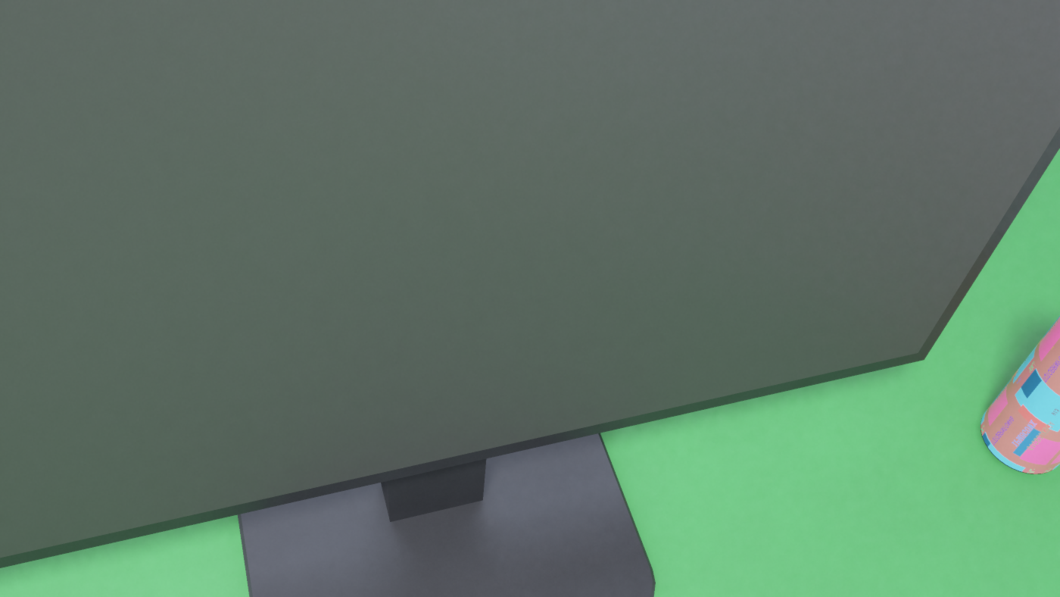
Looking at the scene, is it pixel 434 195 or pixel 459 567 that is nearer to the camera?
pixel 434 195

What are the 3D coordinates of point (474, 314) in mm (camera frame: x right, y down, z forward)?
(-24, 7, 457)

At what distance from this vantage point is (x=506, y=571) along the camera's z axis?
0.596 meters

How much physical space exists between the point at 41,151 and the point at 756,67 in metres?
0.244

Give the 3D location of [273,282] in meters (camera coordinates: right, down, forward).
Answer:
(-0.097, -0.006, 0.403)

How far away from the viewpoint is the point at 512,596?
0.587 m

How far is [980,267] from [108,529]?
457 millimetres

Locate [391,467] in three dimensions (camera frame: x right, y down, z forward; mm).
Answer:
(-70, 85, 539)

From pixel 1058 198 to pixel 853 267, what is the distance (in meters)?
0.405

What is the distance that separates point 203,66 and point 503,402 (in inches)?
9.90

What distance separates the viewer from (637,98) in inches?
15.08

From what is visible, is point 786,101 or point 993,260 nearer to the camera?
point 786,101

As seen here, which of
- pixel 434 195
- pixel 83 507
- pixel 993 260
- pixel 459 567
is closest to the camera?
pixel 434 195

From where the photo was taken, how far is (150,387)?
43.2 cm

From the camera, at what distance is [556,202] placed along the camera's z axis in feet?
1.361

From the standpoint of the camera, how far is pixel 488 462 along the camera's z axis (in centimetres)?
63.7

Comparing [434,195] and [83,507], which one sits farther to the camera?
[83,507]

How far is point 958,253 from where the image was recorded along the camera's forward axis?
1.762 feet

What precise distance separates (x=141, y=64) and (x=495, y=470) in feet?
1.236

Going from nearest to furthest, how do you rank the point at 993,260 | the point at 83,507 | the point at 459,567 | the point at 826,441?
the point at 83,507 < the point at 459,567 < the point at 826,441 < the point at 993,260

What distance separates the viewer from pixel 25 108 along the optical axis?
31.2 cm

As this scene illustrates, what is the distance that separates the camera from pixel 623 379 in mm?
539

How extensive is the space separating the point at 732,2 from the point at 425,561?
1.195ft
